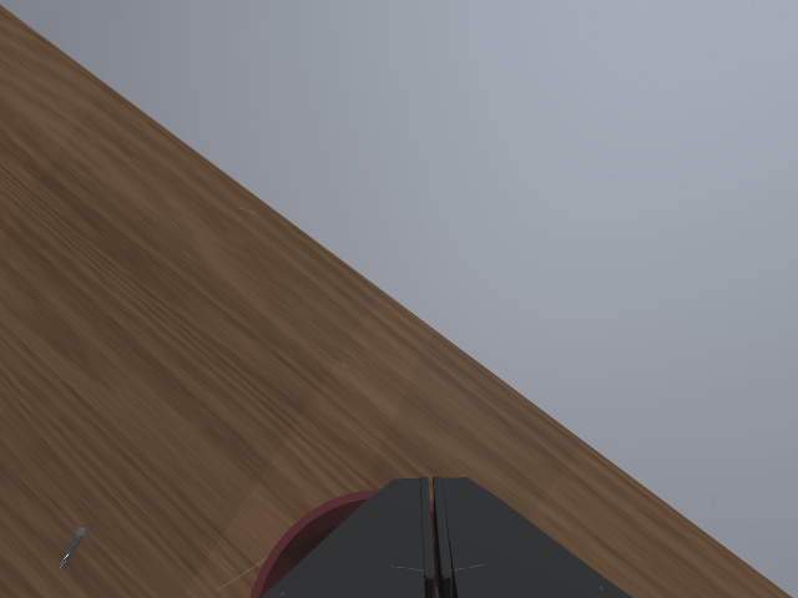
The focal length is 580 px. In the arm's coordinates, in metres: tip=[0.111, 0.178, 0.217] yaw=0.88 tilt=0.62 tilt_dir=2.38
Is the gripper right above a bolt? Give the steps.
Bolt: at (74, 546)
Where the gripper would land if lowered vertically: (408, 530)
Gap right in the image ~ -0.157 m
Gap up in the image ~ -0.003 m
Image right, in the arm's axes = (cos(yaw), sin(yaw)) = (cos(0.88), sin(0.88)) = (0.637, 0.771)
Image up, in the arm's axes = (-sin(yaw), cos(yaw)) = (-0.771, 0.637)
Move = gap right * image right + gap up * image up = -0.157 * (0.637, 0.771) + (-0.003) * (-0.771, 0.637) = (-0.098, -0.123) m
Goal = tip + move = (0.111, 0.178) + (-0.098, -0.123) = (0.013, 0.055) m
Distance to move = sqrt((-0.098)**2 + (-0.123)**2) = 0.157 m
Lined up (within 0.02 m)? 0.157 >= 0.02, so no
